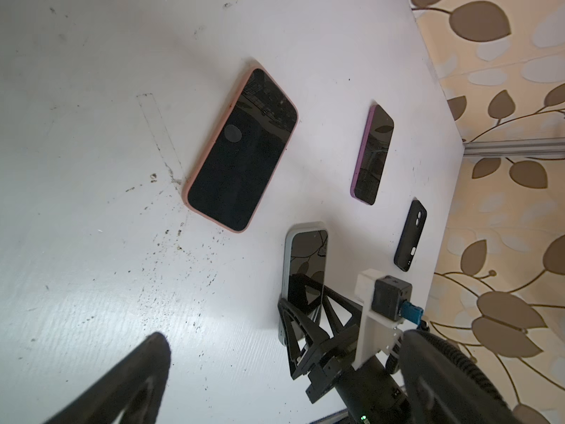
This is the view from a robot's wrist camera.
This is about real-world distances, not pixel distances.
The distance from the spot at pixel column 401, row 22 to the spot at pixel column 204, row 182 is 45.0 cm.
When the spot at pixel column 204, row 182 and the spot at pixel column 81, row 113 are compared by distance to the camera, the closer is the spot at pixel column 81, row 113.
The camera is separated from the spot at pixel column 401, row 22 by 41.5 cm.
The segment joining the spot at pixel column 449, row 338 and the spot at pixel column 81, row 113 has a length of 92.3 cm.
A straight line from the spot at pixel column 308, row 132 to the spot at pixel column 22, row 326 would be 30.3 cm long.
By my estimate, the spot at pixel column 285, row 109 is 26.3 cm from the camera.
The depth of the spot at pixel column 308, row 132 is 30.4 cm.
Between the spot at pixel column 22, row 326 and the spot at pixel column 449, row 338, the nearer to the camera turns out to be the spot at pixel column 22, row 326.
